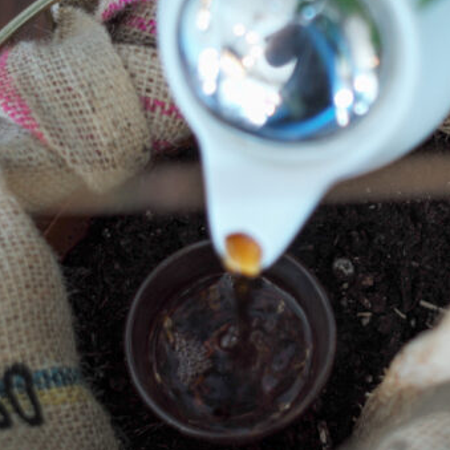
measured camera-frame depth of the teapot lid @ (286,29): 662 mm
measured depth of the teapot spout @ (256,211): 719 mm
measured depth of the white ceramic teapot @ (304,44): 670 mm
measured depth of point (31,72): 898 mm
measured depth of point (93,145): 912 mm
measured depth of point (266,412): 915 mm
